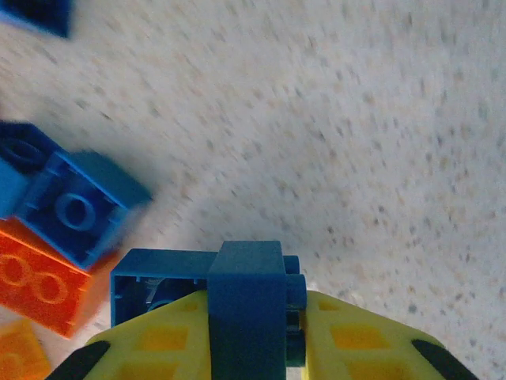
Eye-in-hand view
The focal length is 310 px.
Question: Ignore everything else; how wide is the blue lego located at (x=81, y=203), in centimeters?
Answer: Close to 3.7 cm.

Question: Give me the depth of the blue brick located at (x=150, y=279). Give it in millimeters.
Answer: About 103 mm.

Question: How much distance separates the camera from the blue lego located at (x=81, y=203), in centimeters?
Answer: Its depth is about 11.6 cm.

